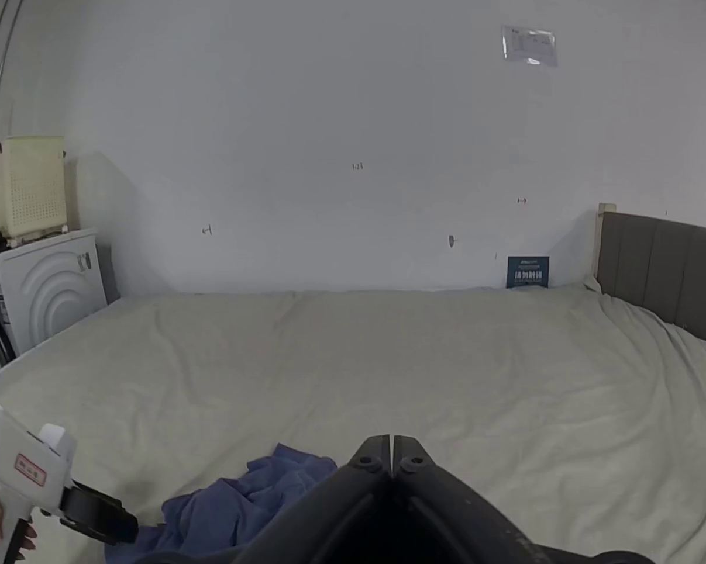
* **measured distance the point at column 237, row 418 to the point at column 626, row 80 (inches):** 68.4
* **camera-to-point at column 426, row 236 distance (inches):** 46.8
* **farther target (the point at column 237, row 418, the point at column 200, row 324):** point at column 200, row 324
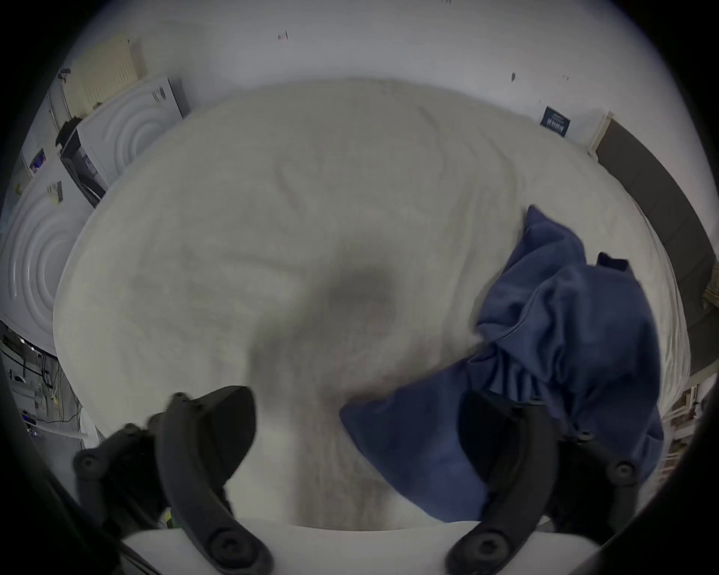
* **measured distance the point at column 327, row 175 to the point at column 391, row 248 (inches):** 4.6
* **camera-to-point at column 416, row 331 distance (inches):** 5.5
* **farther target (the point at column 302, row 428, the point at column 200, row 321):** point at column 200, row 321
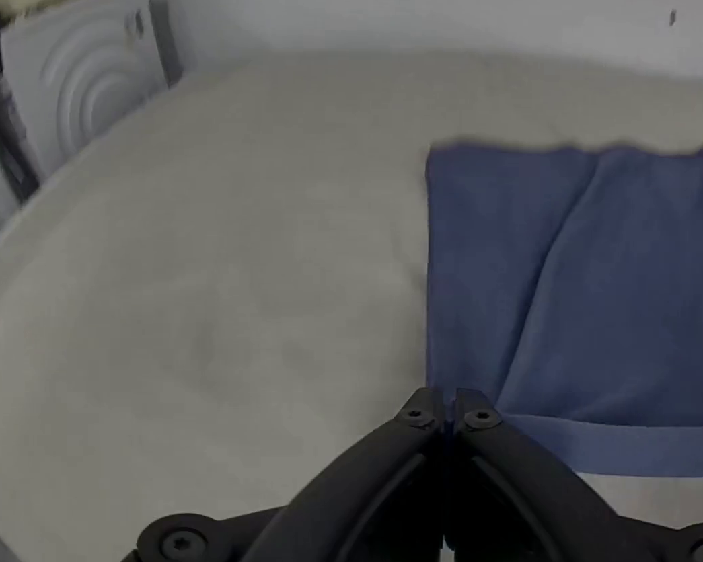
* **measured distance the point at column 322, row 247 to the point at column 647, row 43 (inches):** 42.9
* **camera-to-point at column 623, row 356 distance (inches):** 9.4
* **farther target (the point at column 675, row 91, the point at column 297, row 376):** point at column 675, row 91
